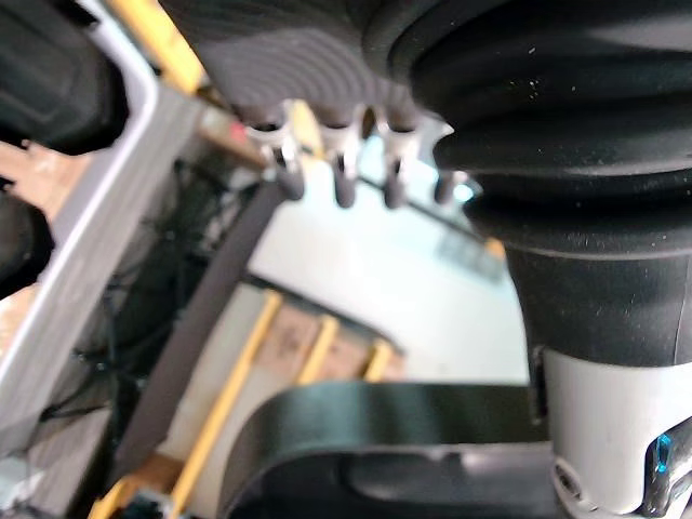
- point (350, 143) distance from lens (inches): 6.5
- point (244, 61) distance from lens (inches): 3.1
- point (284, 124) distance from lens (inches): 5.5
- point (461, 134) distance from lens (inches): 2.7
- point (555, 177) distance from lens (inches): 2.5
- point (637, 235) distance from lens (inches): 2.2
